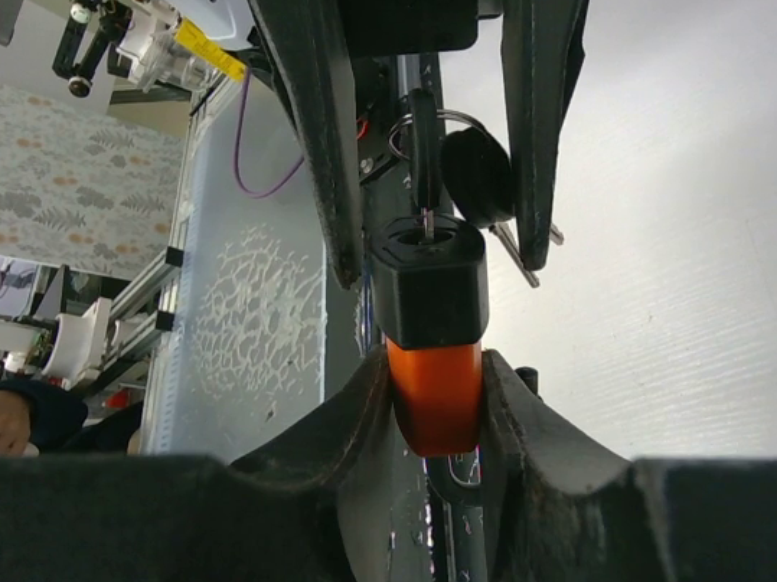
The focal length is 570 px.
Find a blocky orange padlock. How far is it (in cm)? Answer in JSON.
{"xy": [434, 375], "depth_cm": 11.4}
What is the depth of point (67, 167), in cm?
207.5
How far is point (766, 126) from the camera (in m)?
0.286
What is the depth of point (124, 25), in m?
1.288
